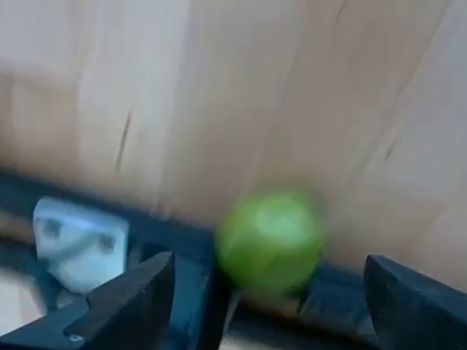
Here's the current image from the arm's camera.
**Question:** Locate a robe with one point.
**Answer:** I can't spot any robe.

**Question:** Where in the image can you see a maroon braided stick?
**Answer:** This image doesn't seem to have a maroon braided stick in it.

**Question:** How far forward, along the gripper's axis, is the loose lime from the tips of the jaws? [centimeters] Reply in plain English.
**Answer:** Something like 5.6 cm.

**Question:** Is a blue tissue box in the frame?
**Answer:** No.

